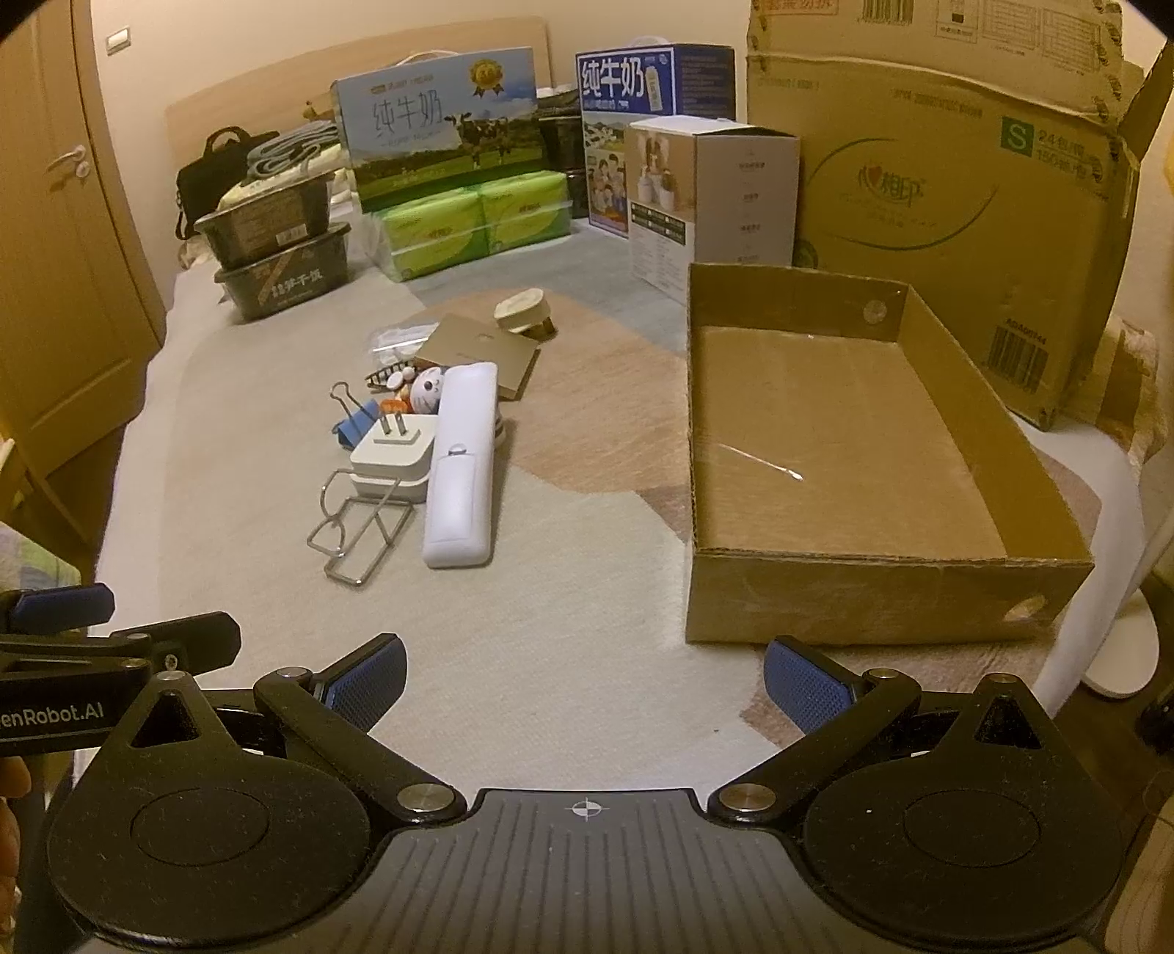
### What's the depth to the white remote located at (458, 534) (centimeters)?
Looks like 29.3 centimeters.

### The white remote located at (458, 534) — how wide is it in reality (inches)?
Best guess: 1.5 inches.

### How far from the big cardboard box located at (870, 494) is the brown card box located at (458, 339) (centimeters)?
It comes to 33.4 centimeters.

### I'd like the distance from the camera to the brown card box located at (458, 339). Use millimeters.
430 millimeters from the camera.

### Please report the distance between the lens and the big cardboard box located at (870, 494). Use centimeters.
About 31.4 centimeters.

